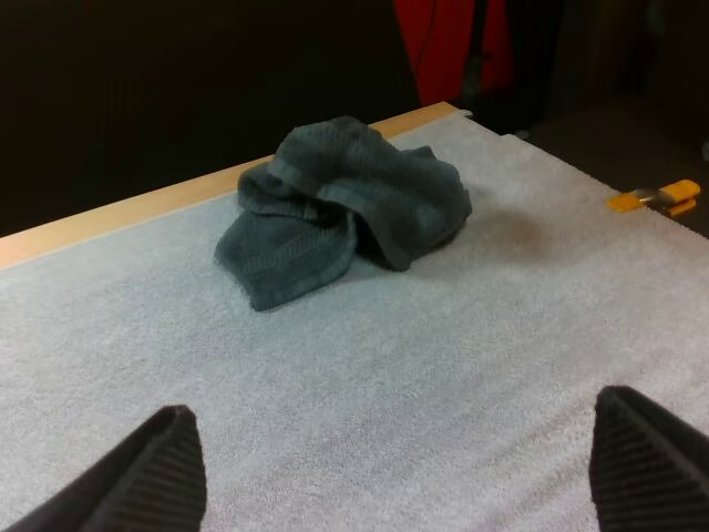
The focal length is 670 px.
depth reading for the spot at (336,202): 67.9 centimeters.
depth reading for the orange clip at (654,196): 81.6 centimeters.
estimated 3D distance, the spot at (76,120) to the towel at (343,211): 44.3 centimeters.
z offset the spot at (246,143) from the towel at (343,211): 40.1 centimeters.
